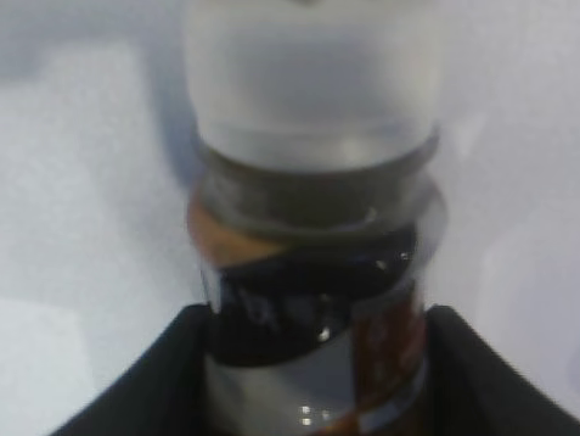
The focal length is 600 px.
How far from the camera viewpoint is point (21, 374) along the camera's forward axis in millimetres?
136

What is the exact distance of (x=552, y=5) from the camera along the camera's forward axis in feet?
0.308

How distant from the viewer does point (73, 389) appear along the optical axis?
0.140m

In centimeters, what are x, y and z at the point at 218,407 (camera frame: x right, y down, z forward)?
(-1.1, 2.9, 9.3)

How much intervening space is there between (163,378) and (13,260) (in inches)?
1.80

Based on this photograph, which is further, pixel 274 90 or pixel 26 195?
pixel 26 195

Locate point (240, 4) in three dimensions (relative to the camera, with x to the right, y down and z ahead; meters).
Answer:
(-0.007, -0.031, 0.086)

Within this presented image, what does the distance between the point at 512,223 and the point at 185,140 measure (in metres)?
0.067

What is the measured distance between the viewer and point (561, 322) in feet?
0.459

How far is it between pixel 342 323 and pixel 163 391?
0.028m

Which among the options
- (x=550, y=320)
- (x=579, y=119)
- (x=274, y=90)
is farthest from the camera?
(x=550, y=320)

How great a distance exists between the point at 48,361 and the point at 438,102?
0.324 feet

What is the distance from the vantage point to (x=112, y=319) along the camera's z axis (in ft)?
0.421

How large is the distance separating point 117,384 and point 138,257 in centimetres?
3.3

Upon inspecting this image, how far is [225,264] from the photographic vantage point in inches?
3.21

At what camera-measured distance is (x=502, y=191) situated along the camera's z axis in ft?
0.379

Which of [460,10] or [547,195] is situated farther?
[547,195]

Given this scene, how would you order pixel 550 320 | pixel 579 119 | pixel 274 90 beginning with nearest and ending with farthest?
pixel 274 90 → pixel 579 119 → pixel 550 320

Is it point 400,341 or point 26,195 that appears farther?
point 26,195

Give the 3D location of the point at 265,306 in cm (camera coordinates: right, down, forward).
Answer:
(-0.3, 1.2, 8.0)

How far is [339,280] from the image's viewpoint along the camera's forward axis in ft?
0.256

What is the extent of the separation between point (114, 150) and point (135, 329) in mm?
44

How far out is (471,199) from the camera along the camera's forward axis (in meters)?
0.116
